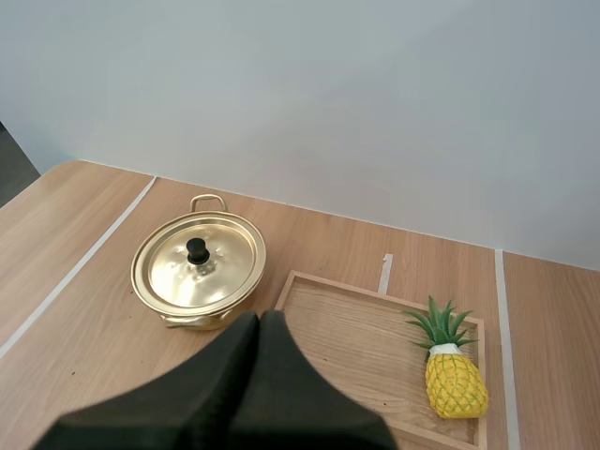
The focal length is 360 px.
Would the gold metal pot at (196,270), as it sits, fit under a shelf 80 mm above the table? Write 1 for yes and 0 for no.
0
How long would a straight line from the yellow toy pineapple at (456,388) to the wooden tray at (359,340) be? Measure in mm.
127
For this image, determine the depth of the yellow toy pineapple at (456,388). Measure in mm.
363
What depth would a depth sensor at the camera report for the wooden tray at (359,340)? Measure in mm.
458
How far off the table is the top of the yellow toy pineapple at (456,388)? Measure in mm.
66
